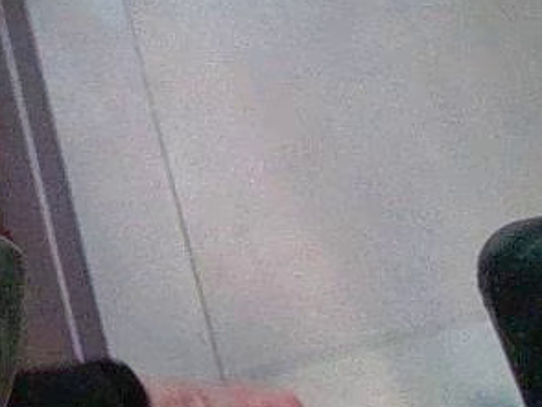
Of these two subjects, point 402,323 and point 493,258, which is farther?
point 402,323

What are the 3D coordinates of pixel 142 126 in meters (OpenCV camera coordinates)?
(-0.130, -0.078, 0.749)

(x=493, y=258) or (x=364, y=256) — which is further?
(x=364, y=256)

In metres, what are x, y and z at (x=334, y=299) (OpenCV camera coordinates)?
(0.056, 0.087, 0.693)

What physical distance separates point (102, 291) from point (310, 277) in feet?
0.681

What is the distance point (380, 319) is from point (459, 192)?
0.438ft

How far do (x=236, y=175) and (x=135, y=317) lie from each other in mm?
170

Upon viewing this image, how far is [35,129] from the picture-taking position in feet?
2.510

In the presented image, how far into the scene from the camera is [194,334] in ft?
2.338

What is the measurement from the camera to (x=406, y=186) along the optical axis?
27.32 inches

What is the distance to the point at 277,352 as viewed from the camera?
2.284 ft

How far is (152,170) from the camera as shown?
74.1cm

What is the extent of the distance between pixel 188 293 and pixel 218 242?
0.057m

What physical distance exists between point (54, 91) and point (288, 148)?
0.839 feet

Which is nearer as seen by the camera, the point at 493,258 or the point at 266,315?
the point at 493,258

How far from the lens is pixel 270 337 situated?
69.9cm

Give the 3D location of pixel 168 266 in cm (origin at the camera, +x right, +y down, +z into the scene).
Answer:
(-10.1, 6.1, 72.6)

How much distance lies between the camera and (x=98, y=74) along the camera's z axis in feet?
2.507

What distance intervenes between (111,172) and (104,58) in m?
0.120

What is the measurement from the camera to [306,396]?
685 mm

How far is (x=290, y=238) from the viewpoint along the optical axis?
27.87 inches
